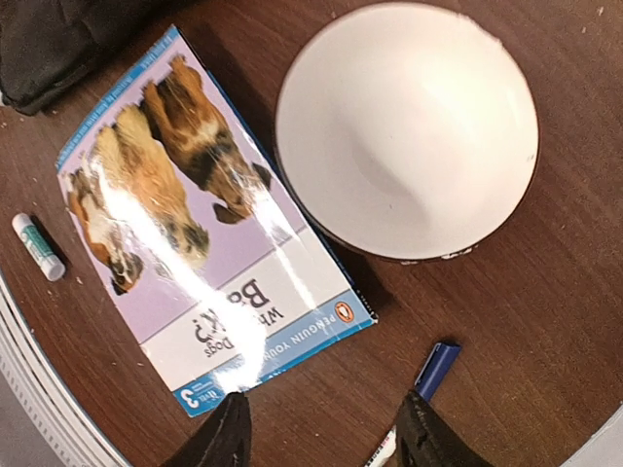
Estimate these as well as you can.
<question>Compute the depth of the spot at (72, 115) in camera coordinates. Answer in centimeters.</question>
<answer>About 23.0 cm</answer>
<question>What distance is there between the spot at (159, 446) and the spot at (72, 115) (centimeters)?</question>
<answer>About 30.3 cm</answer>
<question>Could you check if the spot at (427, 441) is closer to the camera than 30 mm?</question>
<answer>Nope</answer>
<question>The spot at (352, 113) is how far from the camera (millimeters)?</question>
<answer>About 145 mm</answer>
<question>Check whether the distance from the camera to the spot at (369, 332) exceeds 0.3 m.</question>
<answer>Nope</answer>
